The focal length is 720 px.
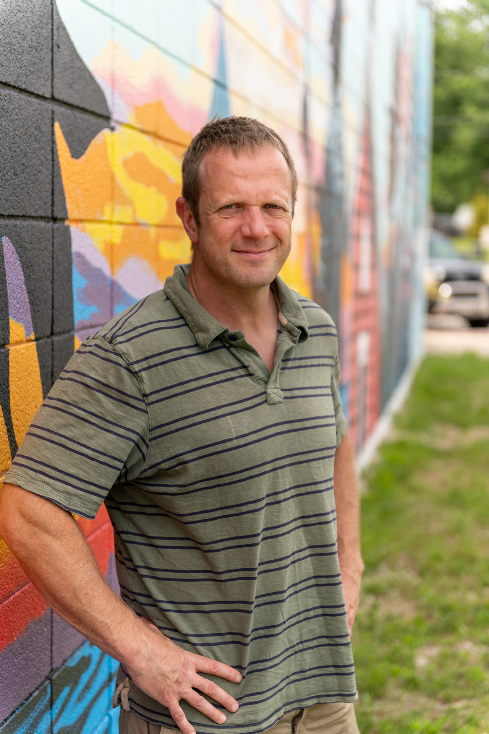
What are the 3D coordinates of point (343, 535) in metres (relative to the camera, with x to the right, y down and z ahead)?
(0.29, 0.49, 2.09)

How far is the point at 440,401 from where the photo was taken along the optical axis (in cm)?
954

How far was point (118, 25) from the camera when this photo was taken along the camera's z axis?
210 centimetres

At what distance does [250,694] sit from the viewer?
5.29 feet

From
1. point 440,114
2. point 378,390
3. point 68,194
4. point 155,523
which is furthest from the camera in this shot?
point 440,114

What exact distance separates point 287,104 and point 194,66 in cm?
137

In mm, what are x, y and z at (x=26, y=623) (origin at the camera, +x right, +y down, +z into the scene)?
(-534, 628, 1762)

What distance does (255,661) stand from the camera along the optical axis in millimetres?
1635

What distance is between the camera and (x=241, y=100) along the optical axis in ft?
10.5

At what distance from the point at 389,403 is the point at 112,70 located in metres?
7.10

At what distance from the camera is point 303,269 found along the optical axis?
4348 mm

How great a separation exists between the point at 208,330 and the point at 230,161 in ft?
1.24

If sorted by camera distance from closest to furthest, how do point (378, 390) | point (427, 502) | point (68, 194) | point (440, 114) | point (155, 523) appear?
point (155, 523), point (68, 194), point (427, 502), point (378, 390), point (440, 114)

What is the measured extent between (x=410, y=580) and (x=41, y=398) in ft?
10.8

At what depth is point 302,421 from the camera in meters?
1.68

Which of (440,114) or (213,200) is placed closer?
(213,200)

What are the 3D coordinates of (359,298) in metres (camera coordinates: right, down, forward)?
(1.02, -0.60, 6.35)

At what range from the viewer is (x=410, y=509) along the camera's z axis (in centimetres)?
559

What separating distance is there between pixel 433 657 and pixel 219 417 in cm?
273

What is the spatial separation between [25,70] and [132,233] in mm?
690

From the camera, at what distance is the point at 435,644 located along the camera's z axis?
12.4ft

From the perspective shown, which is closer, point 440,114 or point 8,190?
point 8,190
